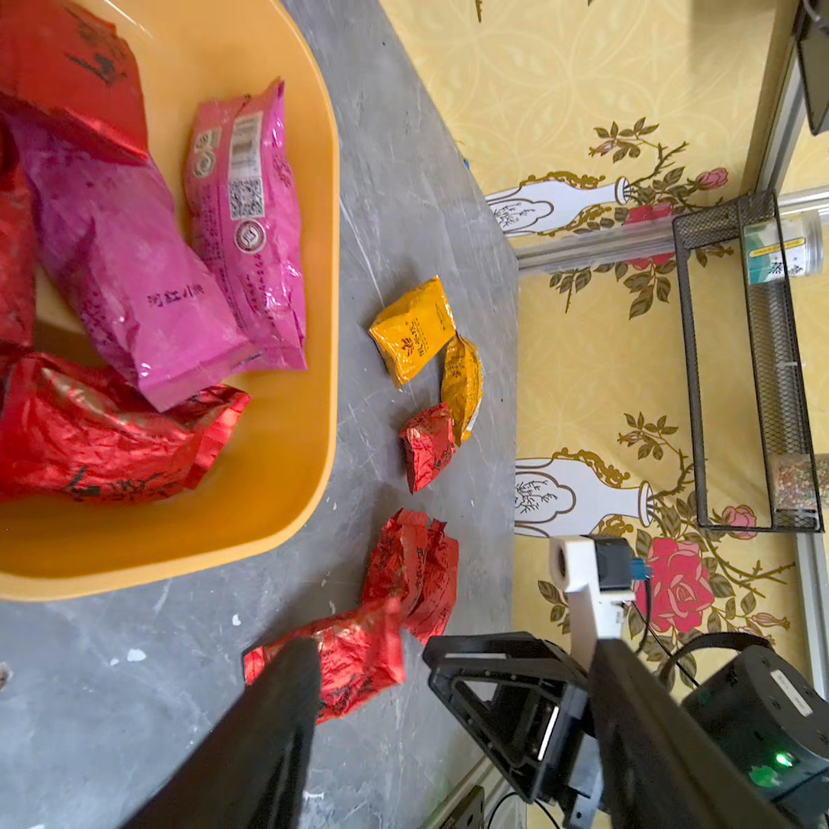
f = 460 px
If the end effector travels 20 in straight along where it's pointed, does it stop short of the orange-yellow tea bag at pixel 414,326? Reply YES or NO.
NO.
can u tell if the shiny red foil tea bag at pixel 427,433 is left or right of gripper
left
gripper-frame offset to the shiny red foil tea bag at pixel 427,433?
Left by 0.7 in, down by 4.9 in and forward by 11.9 in.
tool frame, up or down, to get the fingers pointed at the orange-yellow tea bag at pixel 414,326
Down.
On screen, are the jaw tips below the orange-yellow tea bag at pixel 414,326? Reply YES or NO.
YES.
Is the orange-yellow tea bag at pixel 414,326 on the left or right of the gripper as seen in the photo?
left
